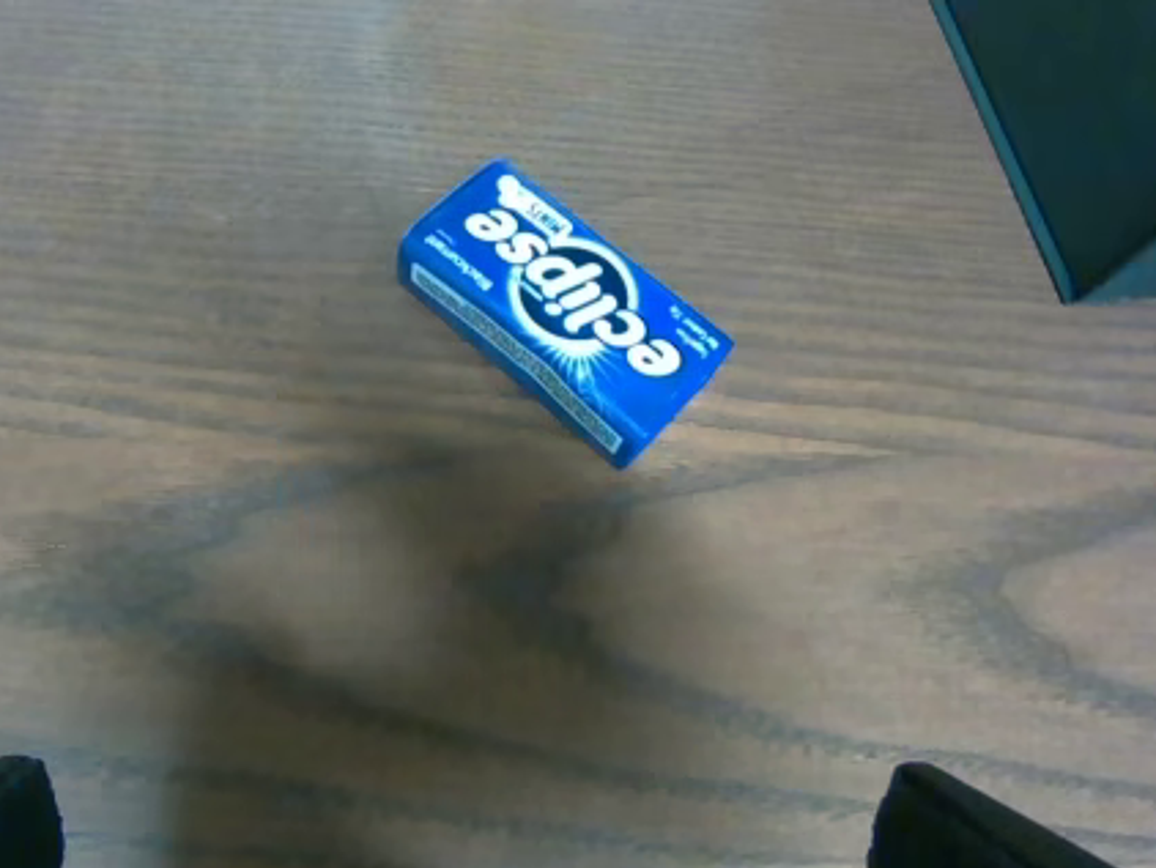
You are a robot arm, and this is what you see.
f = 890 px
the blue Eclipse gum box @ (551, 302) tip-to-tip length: 8 cm.
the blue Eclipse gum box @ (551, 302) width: 4 cm.
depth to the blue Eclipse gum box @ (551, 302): 21 cm.
